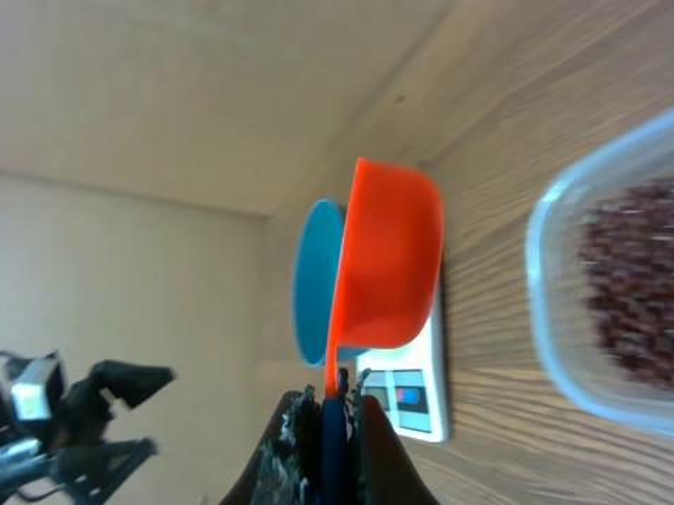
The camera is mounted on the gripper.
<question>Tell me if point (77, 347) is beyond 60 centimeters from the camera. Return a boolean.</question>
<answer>true</answer>
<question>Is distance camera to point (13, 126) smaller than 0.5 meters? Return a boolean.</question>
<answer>false</answer>
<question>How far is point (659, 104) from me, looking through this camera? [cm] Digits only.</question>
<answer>25.0</answer>
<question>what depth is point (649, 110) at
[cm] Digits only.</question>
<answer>25.5</answer>
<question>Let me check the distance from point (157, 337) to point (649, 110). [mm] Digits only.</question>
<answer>1090</answer>
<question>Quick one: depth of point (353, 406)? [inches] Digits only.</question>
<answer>3.4</answer>
